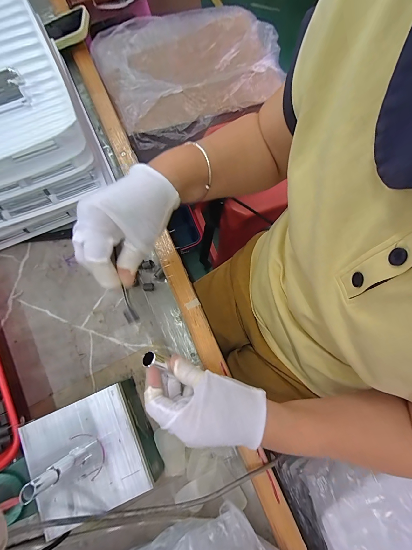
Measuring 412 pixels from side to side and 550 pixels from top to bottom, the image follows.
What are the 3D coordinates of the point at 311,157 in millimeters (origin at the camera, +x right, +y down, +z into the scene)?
(94, -101, 226)

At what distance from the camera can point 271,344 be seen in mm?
402

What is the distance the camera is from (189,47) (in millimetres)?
847

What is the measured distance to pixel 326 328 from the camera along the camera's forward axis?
26.3cm

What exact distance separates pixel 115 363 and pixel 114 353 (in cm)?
1.4

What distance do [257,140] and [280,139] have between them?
30 mm

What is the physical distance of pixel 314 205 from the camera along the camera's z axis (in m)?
0.23

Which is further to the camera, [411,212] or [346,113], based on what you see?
[346,113]

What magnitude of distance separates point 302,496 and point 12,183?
631 millimetres

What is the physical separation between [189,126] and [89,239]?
666mm

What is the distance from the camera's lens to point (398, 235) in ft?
0.56

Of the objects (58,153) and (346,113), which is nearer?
(346,113)

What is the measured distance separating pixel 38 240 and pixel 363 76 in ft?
1.48

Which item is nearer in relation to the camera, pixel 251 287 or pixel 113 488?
pixel 113 488

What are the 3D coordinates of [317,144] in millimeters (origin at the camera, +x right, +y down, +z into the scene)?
(95, -108, 217)

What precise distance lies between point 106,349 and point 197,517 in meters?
0.23

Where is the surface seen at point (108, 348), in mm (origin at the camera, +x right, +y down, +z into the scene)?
(-137, 108, 368)

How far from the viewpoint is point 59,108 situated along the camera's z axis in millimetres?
370

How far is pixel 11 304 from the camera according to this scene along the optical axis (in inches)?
15.53

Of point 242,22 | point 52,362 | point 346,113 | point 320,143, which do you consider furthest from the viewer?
point 242,22

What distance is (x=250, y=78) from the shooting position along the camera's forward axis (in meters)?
0.79

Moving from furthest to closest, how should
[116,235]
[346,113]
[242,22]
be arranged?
1. [242,22]
2. [116,235]
3. [346,113]

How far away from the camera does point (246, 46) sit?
821 millimetres
